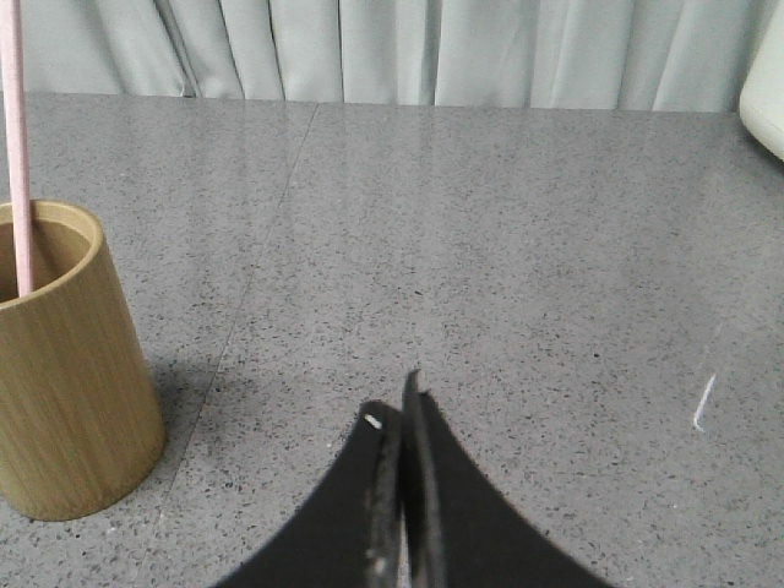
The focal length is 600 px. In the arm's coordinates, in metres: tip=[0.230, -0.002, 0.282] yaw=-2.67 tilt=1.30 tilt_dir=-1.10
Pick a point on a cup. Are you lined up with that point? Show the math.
Cup: at (82, 434)
Going straight down, the gripper lands: below the image
Gap right in the image ~ -0.140 m
Gap up in the image ~ 0.100 m
Image right, in the arm's axes = (cos(yaw), sin(yaw)) = (cos(-2.67), sin(-2.67)) = (-0.891, -0.454)
Image up, in the arm's axes = (-sin(yaw), cos(yaw)) = (0.454, -0.891)
Move = gap right * image right + gap up * image up = -0.140 * (-0.891, -0.454) + 0.100 * (0.454, -0.891) = (0.170, -0.026) m
Goal = tip + move = (0.230, -0.002) + (0.170, -0.026) = (0.400, -0.028) m
Distance to move = sqrt(0.170**2 + (-0.026)**2) = 0.172 m
Lined up (within 0.02 m)? 0.172 >= 0.02, so no
